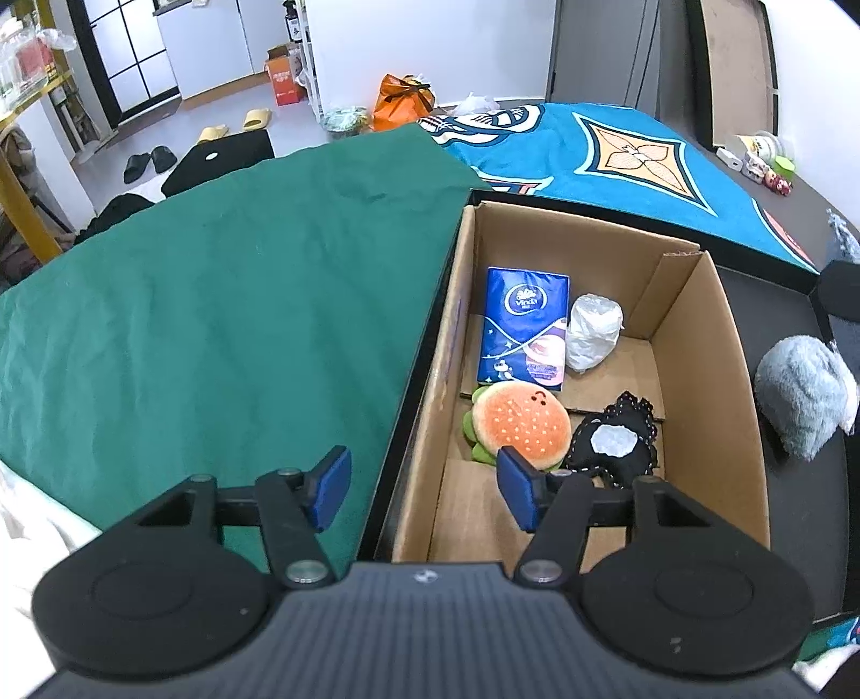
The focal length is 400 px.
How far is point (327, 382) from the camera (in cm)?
25.6
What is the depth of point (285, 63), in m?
1.319
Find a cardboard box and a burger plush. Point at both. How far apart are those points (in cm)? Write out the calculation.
Cardboard box: pixel (288, 93), depth ≈ 143.4 cm
Burger plush: pixel (521, 416), depth ≈ 19.5 cm
Gap in the image plane ≈ 138.6 cm
Depth gap = 143.4 − 19.5 = 123.9 cm
Total distance = √(gap in the image plane² + depth gap²) = √(138.6² + 123.9²) = 185.9 cm
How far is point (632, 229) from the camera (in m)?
0.187
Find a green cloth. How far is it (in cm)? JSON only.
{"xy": [237, 331], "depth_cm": 28.4}
